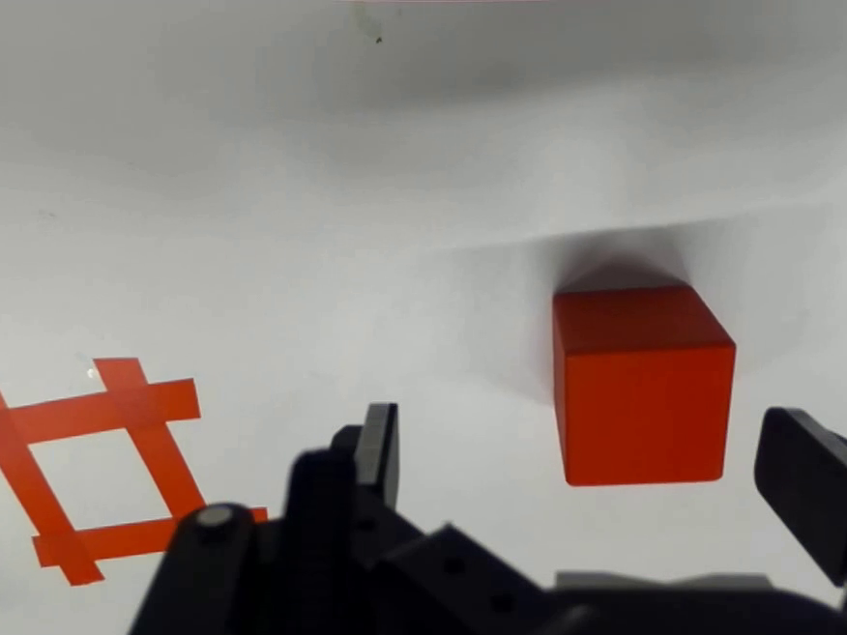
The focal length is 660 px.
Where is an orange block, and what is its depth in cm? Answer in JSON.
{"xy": [648, 415], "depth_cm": 20.3}
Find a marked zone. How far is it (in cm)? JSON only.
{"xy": [69, 418], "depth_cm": 27.7}
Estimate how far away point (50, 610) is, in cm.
32.8
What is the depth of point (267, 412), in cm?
27.0
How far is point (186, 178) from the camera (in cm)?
23.0
